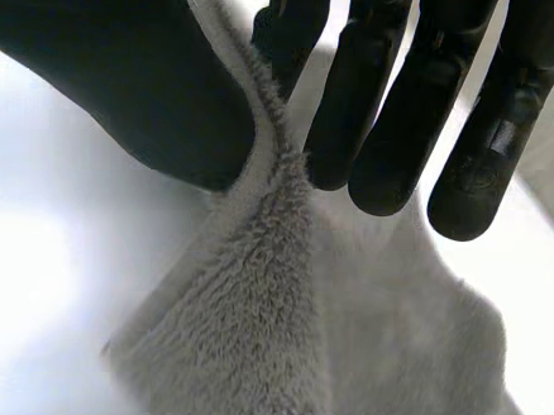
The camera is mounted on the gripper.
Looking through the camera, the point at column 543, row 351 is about 46.0cm away.
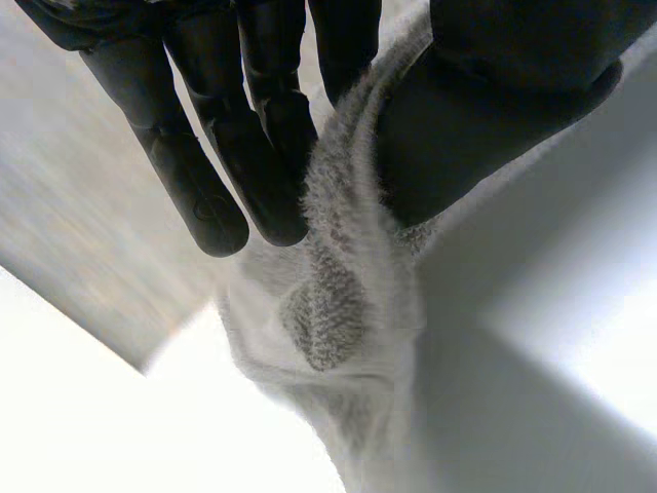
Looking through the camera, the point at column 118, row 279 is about 59.4cm away.
